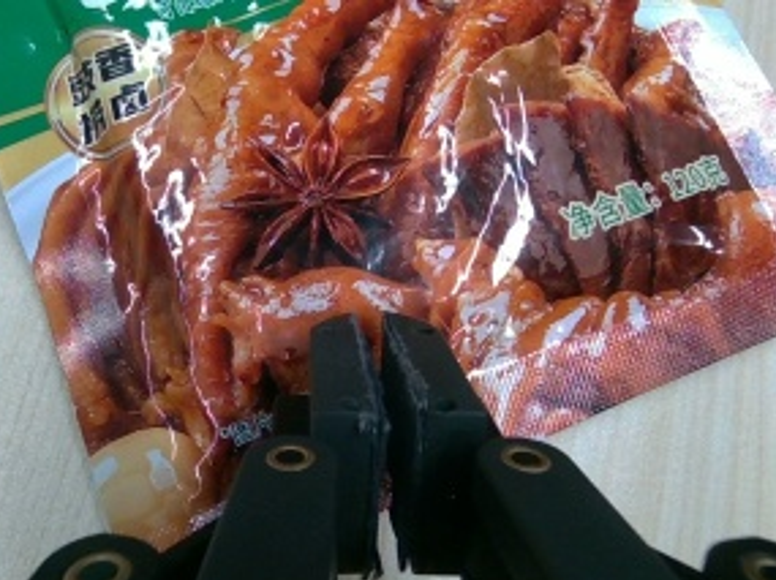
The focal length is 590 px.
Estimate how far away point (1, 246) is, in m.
0.116
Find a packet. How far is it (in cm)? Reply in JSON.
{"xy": [515, 170], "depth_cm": 11.6}
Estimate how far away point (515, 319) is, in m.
0.113
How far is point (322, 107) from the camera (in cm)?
11.5
